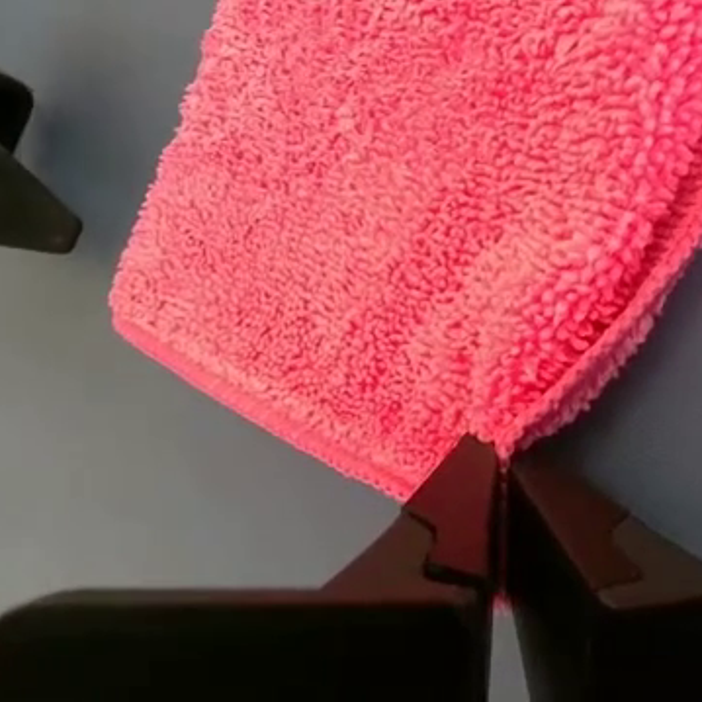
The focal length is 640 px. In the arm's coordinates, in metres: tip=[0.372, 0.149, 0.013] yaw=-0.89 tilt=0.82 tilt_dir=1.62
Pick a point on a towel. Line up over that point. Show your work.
Towel: pixel (448, 165)
Going straight down, the gripper lands at: (505, 460)
Gap right in the image ~ -0.013 m
Gap up in the image ~ 0.057 m
Image right, in the arm's axes = (cos(yaw), sin(yaw)) = (cos(-0.89), sin(-0.89)) = (0.629, -0.777)
Image up, in the arm's axes = (-sin(yaw), cos(yaw)) = (0.777, 0.629)
Move = gap right * image right + gap up * image up = -0.013 * (0.629, -0.777) + 0.057 * (0.777, 0.629) = (0.036, 0.046) m
New position = tip + move = (0.372, 0.149) + (0.036, 0.046) = (0.408, 0.195) m
Length of the move = sqrt(0.036**2 + 0.046**2) = 0.058 m
Lined up before moving (within 0.02 m)? 0.058 >= 0.02, so no
